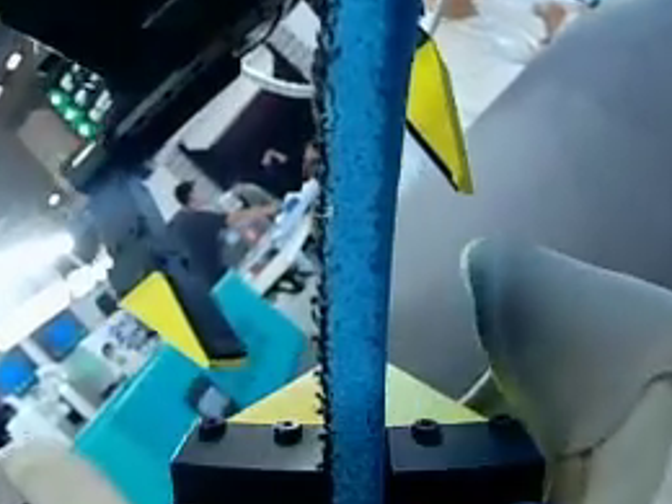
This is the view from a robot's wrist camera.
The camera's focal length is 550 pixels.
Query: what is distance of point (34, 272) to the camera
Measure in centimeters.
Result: I'd say 564.6 cm.
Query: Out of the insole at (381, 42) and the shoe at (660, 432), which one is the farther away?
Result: It's the shoe.
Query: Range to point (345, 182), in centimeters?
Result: The camera is 5.2 cm from point (345, 182).
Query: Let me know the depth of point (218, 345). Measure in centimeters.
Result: About 16.7 cm.
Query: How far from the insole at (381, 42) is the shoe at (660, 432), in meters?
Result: 0.081 m or so.
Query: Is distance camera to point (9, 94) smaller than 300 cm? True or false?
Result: false
